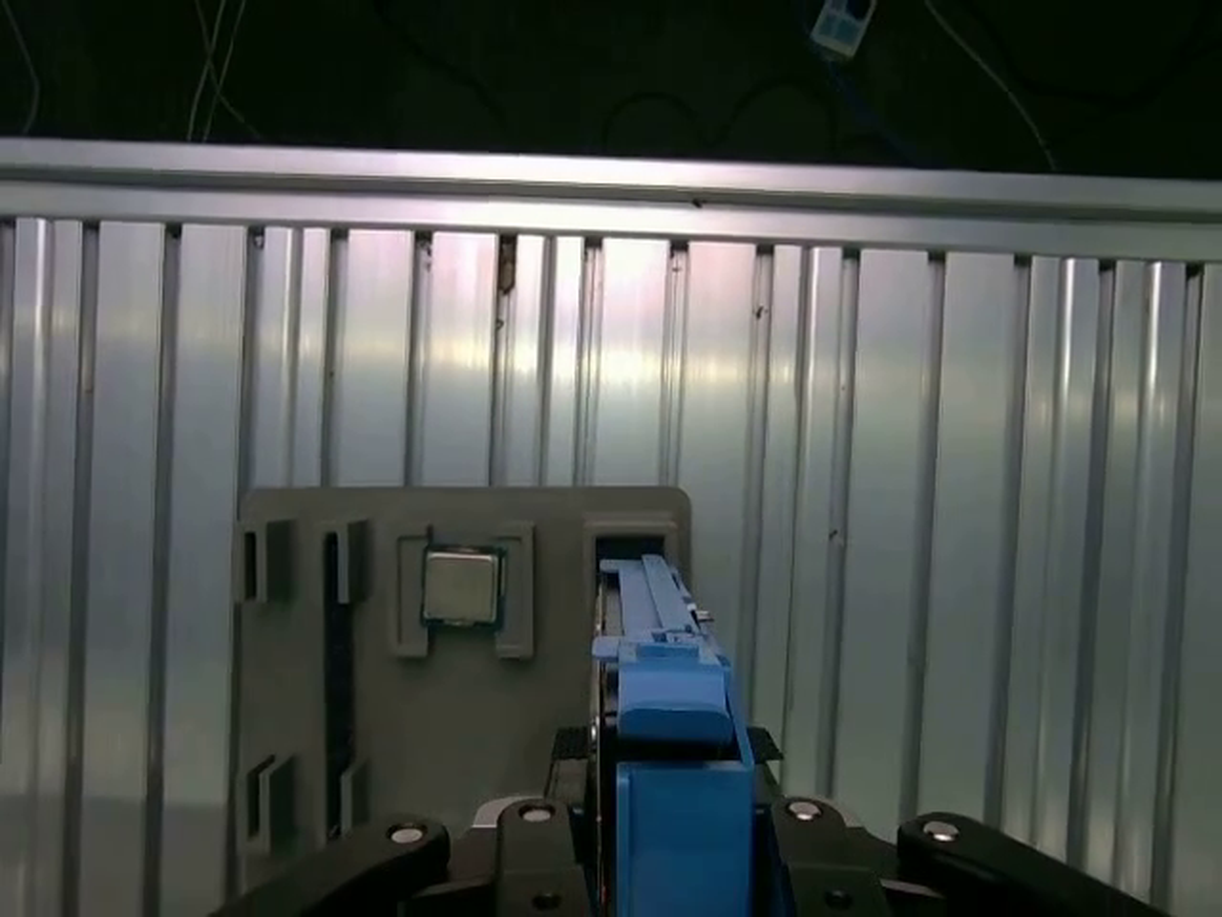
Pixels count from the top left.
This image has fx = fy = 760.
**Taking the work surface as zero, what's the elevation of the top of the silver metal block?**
It reaches 2.1 centimetres.

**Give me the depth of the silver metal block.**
It's about 33.3 centimetres away.

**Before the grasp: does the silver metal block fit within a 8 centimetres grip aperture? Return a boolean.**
True

